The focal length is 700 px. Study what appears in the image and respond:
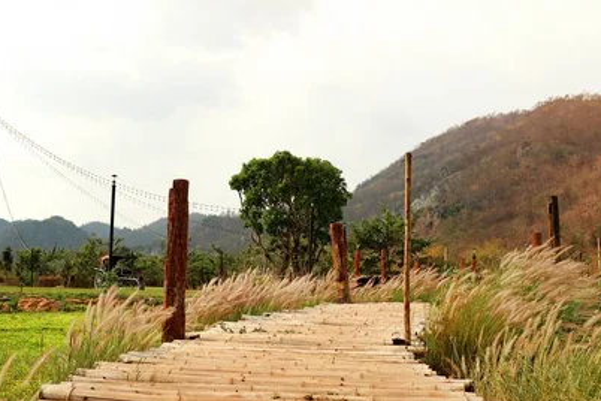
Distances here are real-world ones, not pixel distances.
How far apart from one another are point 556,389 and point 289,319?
16.0ft

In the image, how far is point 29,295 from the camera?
1857 centimetres

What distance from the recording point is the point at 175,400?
3.54m

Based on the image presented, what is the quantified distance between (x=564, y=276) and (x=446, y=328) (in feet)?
5.50

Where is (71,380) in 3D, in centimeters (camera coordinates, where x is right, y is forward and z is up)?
(-128, 394, -101)

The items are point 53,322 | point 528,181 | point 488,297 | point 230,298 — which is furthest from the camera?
point 528,181

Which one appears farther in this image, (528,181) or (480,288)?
(528,181)

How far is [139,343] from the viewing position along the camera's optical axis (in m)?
5.57

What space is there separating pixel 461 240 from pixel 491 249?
760 centimetres

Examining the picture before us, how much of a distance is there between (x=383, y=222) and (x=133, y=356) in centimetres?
2304

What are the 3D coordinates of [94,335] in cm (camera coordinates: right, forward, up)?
(-141, 486, -93)

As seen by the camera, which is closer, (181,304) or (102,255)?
(181,304)

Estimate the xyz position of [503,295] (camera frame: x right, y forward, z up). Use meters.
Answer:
(1.67, 5.70, -0.78)

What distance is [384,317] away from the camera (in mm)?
8702

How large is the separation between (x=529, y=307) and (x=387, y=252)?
68.9 feet

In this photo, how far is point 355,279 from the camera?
1547 cm

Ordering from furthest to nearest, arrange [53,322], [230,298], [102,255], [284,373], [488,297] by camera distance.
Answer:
[102,255], [53,322], [230,298], [488,297], [284,373]

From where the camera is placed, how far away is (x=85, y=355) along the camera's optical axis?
4.71 meters

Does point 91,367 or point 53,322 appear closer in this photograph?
point 91,367

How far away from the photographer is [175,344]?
227 inches

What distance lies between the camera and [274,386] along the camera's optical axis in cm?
391

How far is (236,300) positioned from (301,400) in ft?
17.0

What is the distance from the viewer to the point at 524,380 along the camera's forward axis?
12.6ft
